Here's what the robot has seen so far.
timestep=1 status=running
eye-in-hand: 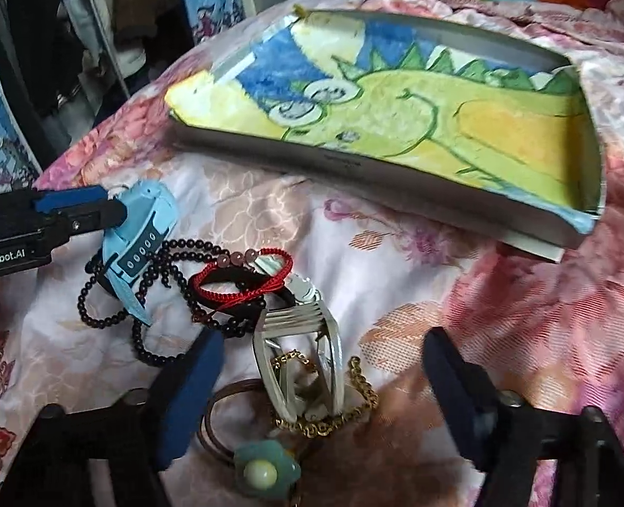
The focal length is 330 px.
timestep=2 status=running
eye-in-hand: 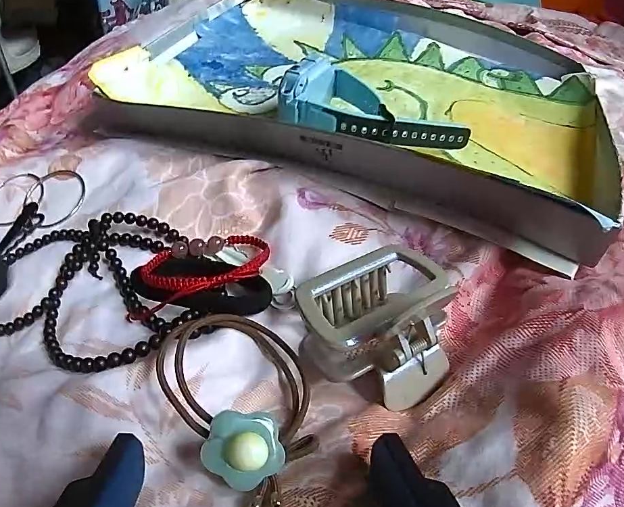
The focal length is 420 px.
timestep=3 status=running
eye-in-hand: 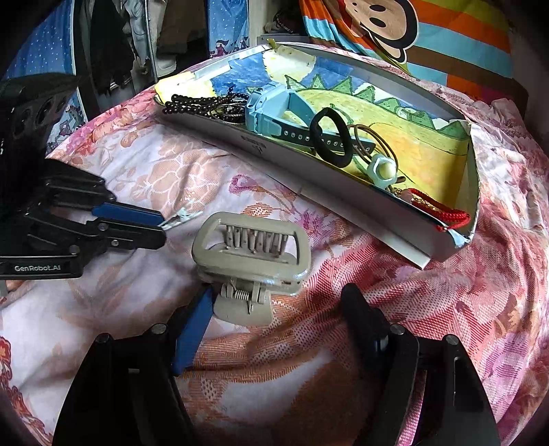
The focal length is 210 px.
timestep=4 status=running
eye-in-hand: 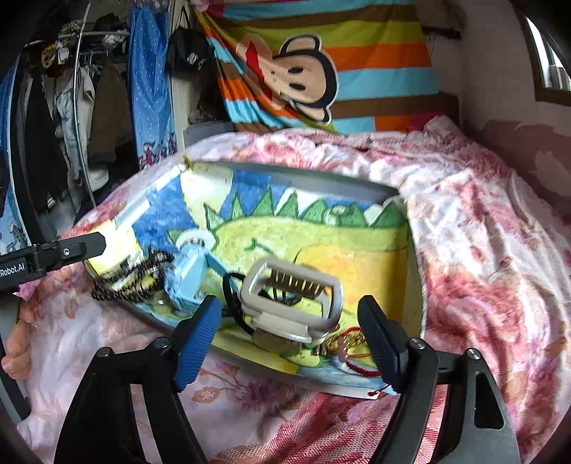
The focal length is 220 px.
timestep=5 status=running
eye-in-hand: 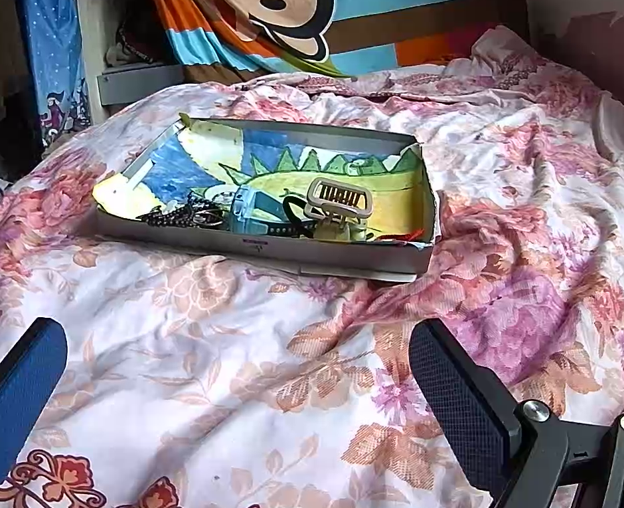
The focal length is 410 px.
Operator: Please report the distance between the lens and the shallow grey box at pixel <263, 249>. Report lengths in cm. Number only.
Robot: 38.1
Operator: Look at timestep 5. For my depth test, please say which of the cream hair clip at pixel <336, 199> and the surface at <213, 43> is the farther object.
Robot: surface at <213, 43>
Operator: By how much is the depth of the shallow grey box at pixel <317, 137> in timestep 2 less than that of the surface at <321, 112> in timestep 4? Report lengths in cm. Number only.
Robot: 101.6
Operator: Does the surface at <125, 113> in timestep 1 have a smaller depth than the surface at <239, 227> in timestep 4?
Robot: no
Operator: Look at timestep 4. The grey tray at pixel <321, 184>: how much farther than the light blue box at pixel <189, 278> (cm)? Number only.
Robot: 13.2
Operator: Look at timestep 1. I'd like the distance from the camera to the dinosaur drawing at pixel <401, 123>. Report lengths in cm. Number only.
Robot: 23.9
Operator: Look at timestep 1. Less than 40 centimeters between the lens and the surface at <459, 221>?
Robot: yes
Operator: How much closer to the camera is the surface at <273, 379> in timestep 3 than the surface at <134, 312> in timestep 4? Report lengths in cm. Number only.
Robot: 9.4
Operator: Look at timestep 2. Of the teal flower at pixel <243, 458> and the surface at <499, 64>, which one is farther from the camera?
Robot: surface at <499, 64>
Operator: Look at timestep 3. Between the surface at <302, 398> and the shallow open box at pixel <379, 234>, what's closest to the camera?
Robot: surface at <302, 398>
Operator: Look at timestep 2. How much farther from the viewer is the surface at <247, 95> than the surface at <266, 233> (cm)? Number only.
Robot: 9.2
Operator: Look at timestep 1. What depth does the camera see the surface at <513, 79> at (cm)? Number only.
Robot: 24.3
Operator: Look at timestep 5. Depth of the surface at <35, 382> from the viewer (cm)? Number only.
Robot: 8.2
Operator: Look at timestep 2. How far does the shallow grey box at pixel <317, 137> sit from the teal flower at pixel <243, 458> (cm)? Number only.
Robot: 16.4
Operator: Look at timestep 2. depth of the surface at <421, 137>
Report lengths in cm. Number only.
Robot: 23.0
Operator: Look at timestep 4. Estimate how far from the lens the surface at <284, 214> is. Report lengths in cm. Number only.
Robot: 27.5
